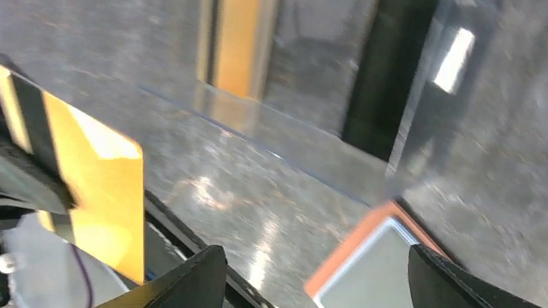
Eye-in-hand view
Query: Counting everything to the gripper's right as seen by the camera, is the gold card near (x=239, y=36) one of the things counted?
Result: no
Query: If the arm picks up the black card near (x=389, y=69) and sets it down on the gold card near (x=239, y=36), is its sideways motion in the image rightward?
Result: no
